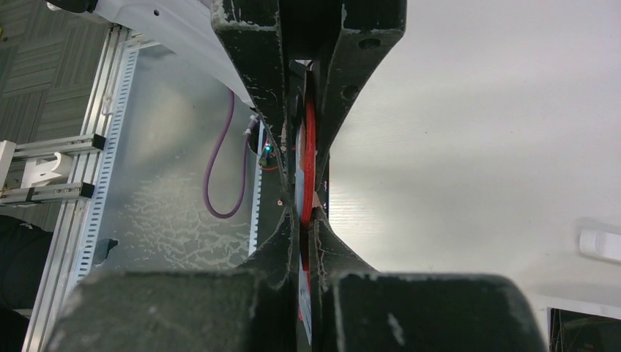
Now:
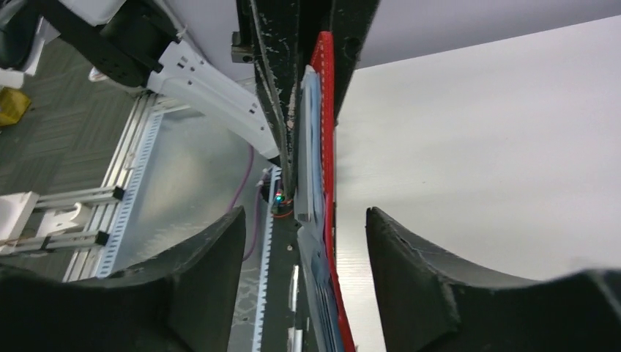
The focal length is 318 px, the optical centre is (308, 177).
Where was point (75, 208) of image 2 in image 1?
[55, 158]
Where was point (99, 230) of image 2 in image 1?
[83, 181]
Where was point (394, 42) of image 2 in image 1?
out of view
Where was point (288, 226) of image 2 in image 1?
[278, 179]
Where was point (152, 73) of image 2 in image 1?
[97, 9]
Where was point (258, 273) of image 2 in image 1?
[248, 228]
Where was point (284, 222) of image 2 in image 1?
[273, 175]
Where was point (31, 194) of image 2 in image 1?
[7, 144]
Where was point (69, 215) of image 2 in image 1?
[51, 165]
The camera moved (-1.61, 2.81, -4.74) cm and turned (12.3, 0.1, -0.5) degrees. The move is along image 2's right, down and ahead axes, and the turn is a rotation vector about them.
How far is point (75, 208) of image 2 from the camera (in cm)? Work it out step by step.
In image 1: (55, 158)
Lens distortion: small
Without the rotation = (55, 158) rotated by (-12.3, -0.1, 0.5) degrees = (52, 224)
Parallax in x = 52 − 75 = -23 px
Pixels from centre = 52 − 308 = -256 px
Depth = (focal length × move right − pixels from centre × move ahead) ÷ parallax = (318 × (-1.61) − (-256) × (-4.74)) ÷ (-23) = (-511.98 − 1213.44) ÷ (-23) = -1725.42 ÷ (-23) = 75.0 cm
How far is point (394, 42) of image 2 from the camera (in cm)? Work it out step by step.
In image 1: out of view, so can't triangulate
Estimated depth ≈ 67.9 cm
